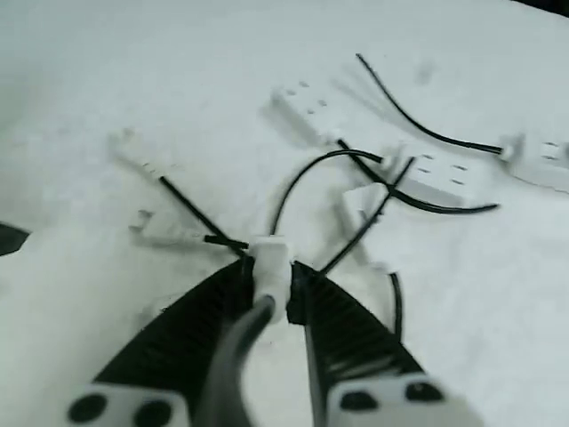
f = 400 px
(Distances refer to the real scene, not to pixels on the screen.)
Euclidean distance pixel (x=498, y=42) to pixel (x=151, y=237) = 32cm
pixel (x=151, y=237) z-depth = 27cm
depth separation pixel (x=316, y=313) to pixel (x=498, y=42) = 23cm
